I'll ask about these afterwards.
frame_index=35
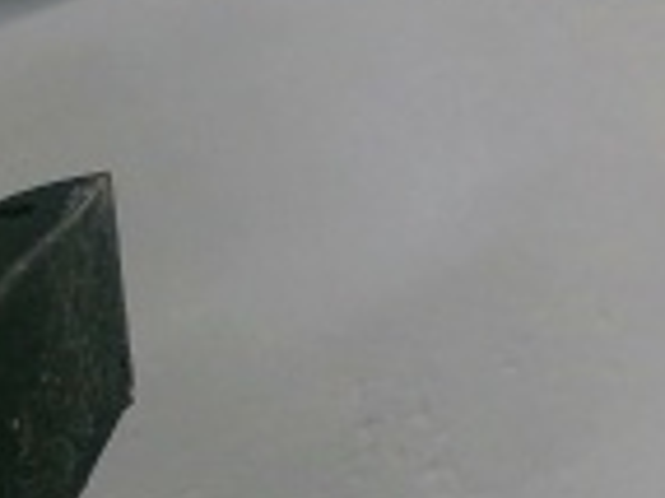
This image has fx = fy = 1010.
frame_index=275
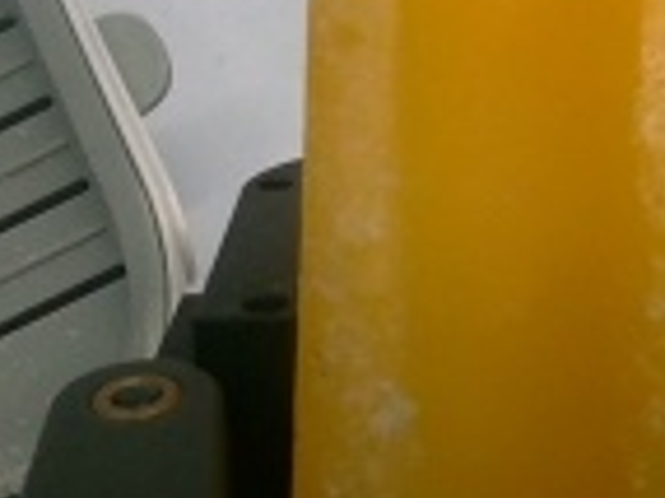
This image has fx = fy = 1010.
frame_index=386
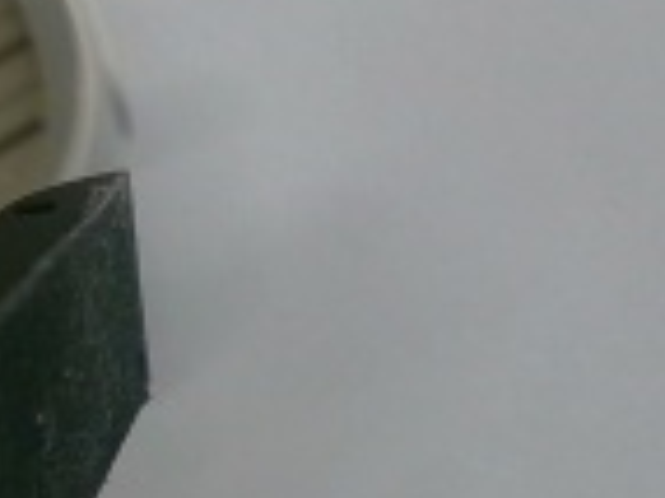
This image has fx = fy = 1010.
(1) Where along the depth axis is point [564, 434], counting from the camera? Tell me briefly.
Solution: Close to 0.210 m.
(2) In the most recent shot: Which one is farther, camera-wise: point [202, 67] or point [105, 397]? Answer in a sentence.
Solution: Point [202, 67] lies farther out.
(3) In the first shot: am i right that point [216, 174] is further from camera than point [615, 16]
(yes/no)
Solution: no
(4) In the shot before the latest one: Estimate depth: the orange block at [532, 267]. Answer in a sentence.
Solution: The orange block at [532, 267] sits about 0.072 m away.
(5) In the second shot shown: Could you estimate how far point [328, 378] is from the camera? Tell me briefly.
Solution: Roughly 0.074 m from the viewpoint.
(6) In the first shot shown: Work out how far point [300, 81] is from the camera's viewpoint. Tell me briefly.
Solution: 0.189 m from the camera.
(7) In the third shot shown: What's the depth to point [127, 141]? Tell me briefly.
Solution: About 0.227 m.
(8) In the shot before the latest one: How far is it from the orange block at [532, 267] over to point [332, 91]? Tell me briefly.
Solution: Straight line: 0.021 m.
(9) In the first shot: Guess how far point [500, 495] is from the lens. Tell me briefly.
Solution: About 0.154 m from the camera.
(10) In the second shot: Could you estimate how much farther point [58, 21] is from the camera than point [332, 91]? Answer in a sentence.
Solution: It's 0.097 m farther away.
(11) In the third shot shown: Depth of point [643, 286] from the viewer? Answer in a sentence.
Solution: It's 0.233 m away.
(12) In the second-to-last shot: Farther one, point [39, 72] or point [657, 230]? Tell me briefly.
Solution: Probably point [39, 72].
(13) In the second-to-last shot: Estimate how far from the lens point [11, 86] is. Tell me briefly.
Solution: Depth: 0.181 m.
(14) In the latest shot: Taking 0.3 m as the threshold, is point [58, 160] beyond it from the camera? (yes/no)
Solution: no
